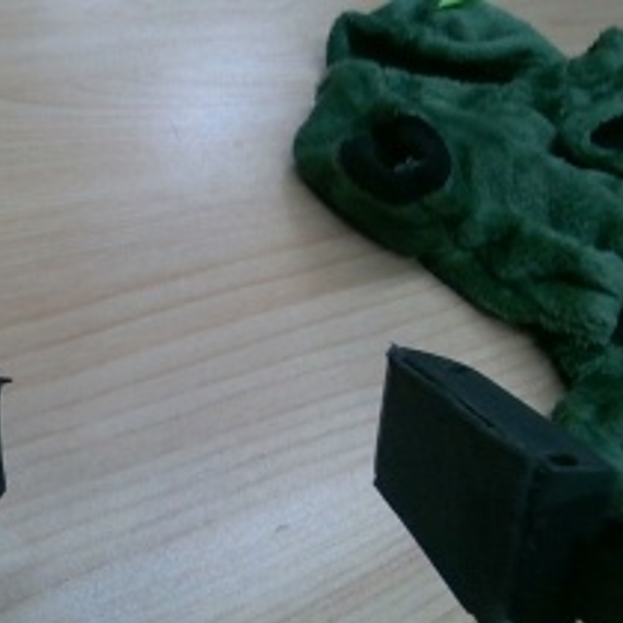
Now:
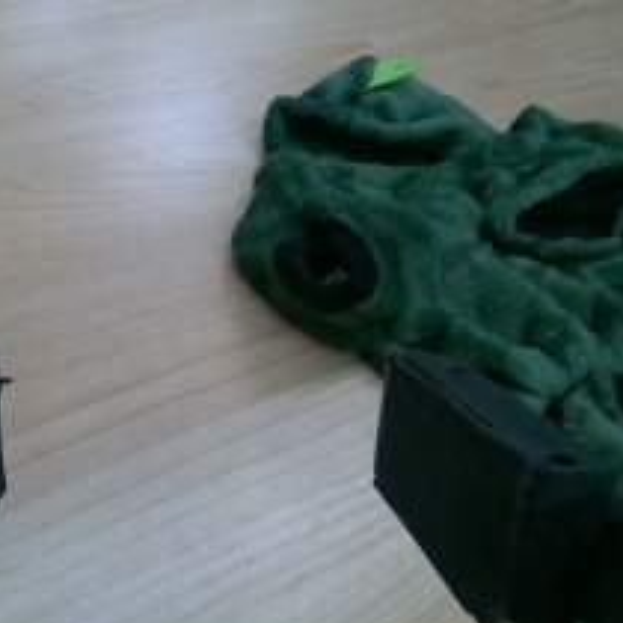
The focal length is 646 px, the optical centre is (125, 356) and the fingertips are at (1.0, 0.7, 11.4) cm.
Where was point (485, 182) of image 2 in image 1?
[558, 102]
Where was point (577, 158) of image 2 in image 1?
out of view
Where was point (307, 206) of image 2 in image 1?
[374, 107]
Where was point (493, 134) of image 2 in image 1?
[568, 59]
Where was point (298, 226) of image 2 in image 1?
[364, 128]
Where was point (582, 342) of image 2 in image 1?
out of view
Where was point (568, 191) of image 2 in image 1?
out of view
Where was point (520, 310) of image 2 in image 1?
[596, 215]
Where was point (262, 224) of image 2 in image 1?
[326, 128]
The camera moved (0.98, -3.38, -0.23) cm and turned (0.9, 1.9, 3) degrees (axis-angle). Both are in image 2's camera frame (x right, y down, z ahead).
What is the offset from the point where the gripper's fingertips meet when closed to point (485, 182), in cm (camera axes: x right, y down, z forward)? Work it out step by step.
Match in image 1: (558, 102)
Lens distortion: small
With the camera's turn undone = (558, 102) rotated by (-0.9, -1.9, -3) degrees = (512, 98)
Disparity in y = 98 − 182 = -84 px
Pixels from centre = 98 − 356 = -258 px
Depth = (focal length × move down − pixels from centre × move ahead) / disparity = (646 × (-3.38) − (-258) × (-0.23)) / (-84) = (-2183.48 − 59.34) / (-84) = -2242.82 / (-84) = 26.7 cm
Right of the camera ≈ 15.0 cm
Down from the camera ≈ -7.3 cm
Offset = (right, down, depth) − fingertips = (15.0, -7.3, 26.7) − (1.0, 0.7, 11.4) = (14.0, -8.0, 15.3) cm
If I closed now, would that point be between the fingertips? no
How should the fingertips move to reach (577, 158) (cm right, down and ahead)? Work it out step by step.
Match in image 1: out of view, so can't triangulate
Depth ≈ 24.7 cm
Right of the camera ≈ 17.5 cm
Down from the camera ≈ -7.7 cm
Offset = (right, down, depth) − fingertips = (17.5, -7.7, 24.7) − (1.0, 0.7, 11.4) = (16.5, -8.4, 13.3) cm
If I closed now, would that point be between the fingertips? no
